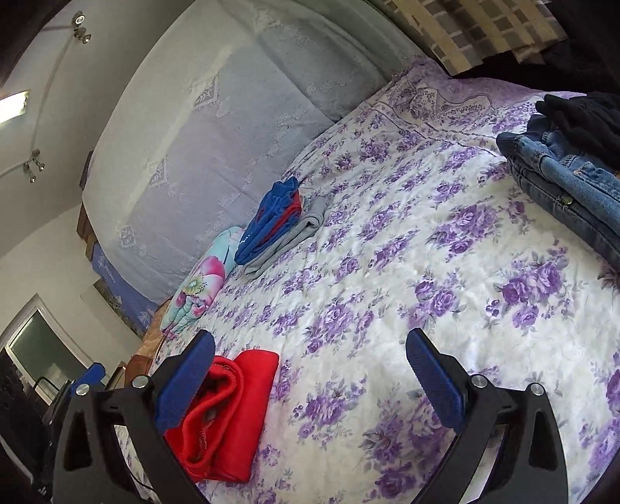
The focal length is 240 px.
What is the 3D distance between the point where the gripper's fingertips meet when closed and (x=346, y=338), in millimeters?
79

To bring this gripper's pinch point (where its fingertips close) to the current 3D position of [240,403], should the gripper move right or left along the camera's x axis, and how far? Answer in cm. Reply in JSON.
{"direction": "left", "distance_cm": 6.4}

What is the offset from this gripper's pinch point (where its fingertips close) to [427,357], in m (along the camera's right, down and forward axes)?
(0.046, 0.001, -0.045)

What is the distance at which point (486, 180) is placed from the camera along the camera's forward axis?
0.188 metres

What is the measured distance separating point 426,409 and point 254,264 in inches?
21.06

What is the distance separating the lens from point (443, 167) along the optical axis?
29.1cm

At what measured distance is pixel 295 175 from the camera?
78.1 cm

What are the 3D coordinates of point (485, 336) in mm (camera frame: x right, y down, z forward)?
(94, 39, 100)

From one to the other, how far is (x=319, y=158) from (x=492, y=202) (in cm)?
61.4

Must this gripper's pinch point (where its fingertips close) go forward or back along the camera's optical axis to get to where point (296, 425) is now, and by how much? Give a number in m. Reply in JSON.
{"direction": "forward", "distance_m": 0.027}

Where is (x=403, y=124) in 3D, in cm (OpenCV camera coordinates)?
(24.9, -37.7, 53.2)

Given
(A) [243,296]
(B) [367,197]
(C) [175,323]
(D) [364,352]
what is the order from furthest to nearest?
1. (C) [175,323]
2. (A) [243,296]
3. (B) [367,197]
4. (D) [364,352]

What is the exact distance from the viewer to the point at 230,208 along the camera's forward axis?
0.970 metres

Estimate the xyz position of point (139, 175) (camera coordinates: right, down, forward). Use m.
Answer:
(-0.869, -0.448, 0.912)

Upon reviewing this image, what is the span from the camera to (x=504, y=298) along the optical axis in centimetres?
10.5

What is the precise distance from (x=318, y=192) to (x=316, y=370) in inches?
23.94

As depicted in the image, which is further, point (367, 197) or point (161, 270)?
point (161, 270)

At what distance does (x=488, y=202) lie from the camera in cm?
16.3

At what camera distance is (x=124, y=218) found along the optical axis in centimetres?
101.3

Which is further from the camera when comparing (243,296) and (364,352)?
(243,296)

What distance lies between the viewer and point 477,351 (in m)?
0.098

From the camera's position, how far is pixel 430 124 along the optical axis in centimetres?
45.3

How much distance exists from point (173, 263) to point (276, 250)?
88.7 centimetres

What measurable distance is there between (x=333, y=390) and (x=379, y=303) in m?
0.082

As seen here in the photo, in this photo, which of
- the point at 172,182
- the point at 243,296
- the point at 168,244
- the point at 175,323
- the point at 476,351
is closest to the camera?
the point at 476,351

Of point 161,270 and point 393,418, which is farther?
point 161,270

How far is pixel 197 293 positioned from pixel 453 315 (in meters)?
0.729
